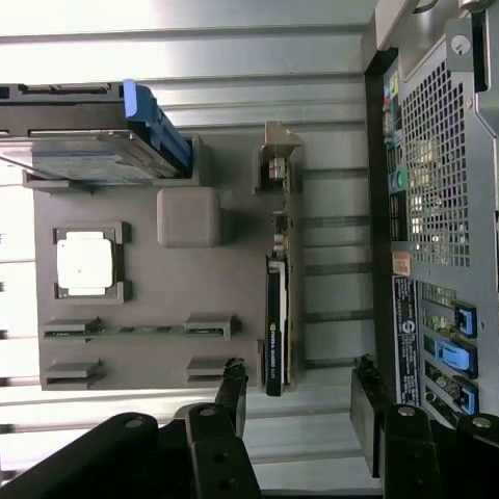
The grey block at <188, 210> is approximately 3.0cm in width.
